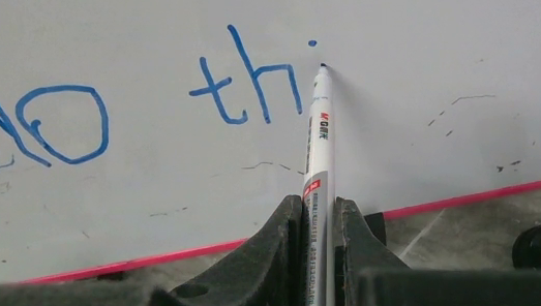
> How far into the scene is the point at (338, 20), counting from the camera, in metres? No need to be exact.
~0.19 m
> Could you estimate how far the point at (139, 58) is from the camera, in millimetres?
~198 mm
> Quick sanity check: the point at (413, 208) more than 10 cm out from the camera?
yes
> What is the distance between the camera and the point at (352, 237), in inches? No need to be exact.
~4 in
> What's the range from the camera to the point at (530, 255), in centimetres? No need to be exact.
~26 cm
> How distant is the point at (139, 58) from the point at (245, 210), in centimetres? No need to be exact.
~10 cm
